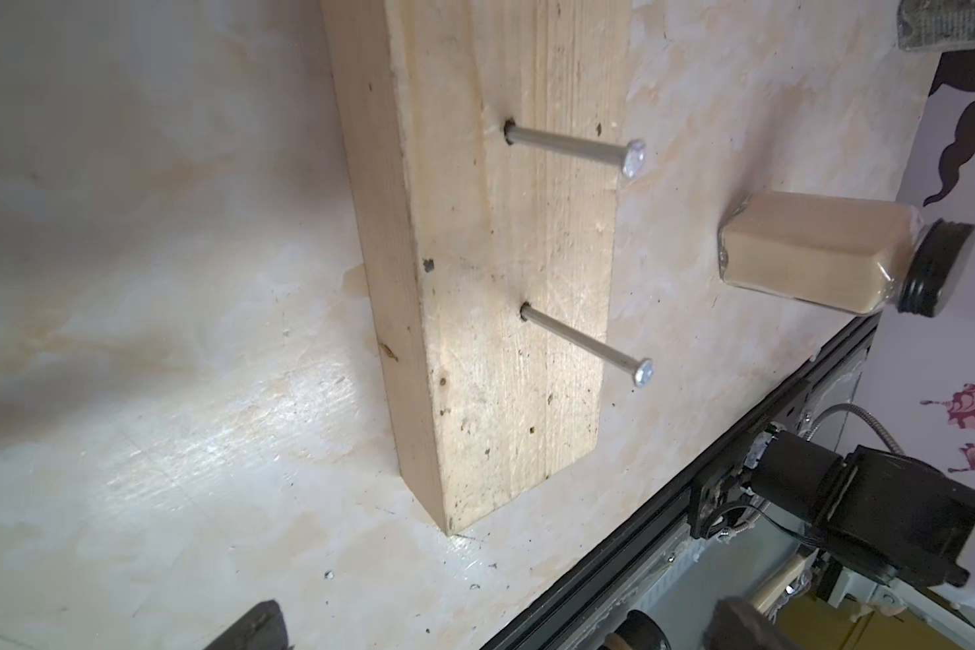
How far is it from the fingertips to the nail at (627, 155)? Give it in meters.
0.102 meters
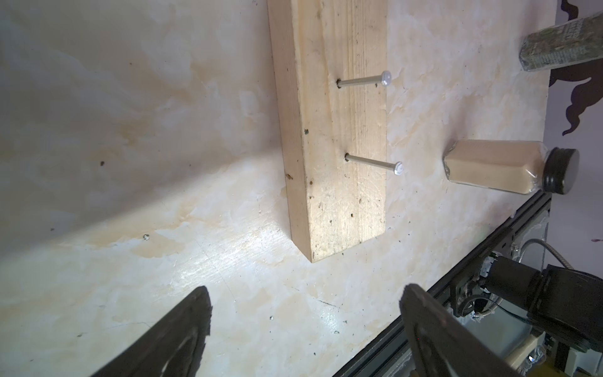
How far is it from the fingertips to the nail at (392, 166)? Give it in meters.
0.080 meters
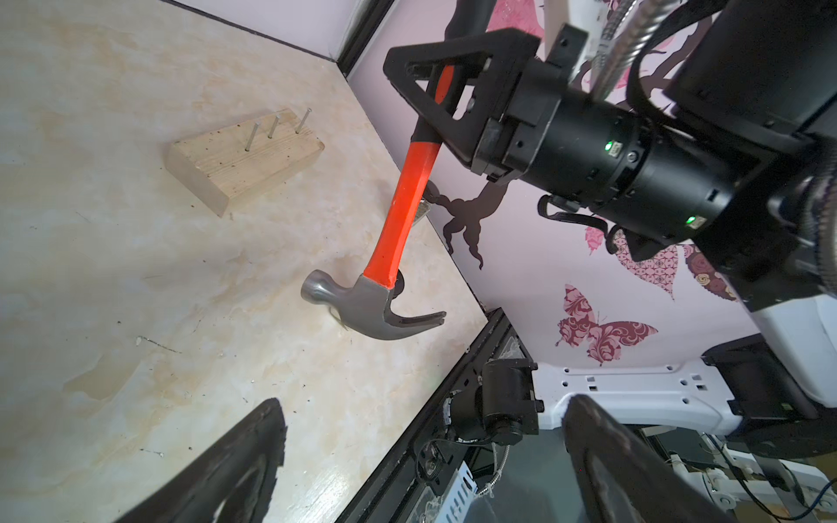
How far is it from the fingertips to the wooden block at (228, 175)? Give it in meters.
0.367 meters
